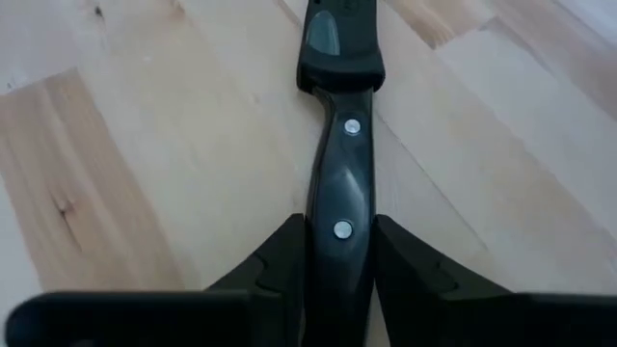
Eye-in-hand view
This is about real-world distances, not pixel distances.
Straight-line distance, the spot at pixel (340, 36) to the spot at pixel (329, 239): 7 cm.
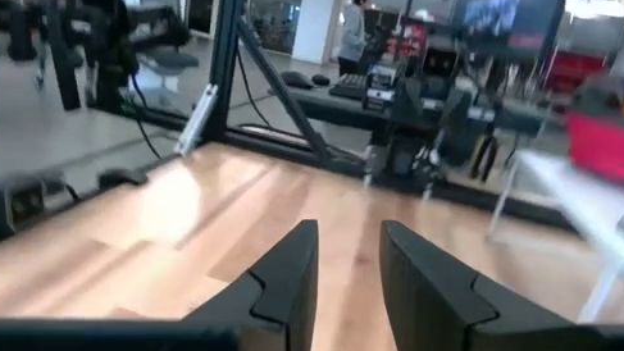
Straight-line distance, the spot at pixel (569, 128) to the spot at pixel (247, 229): 41 cm.
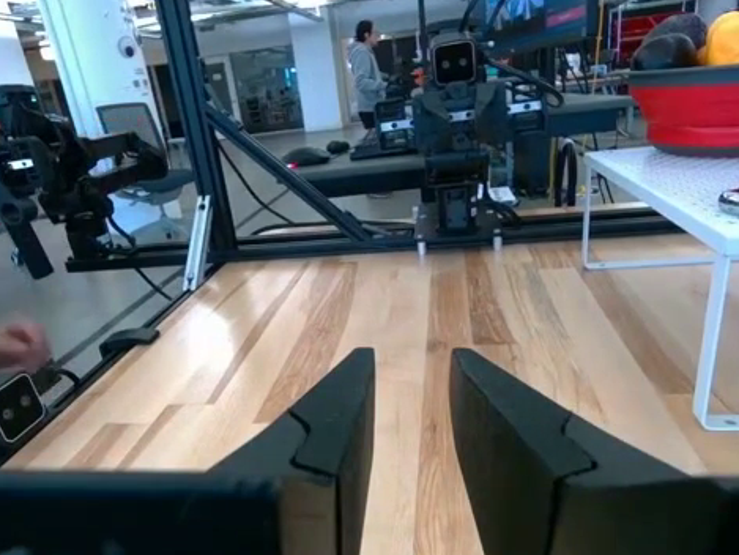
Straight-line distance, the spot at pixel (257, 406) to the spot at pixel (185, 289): 33 cm.
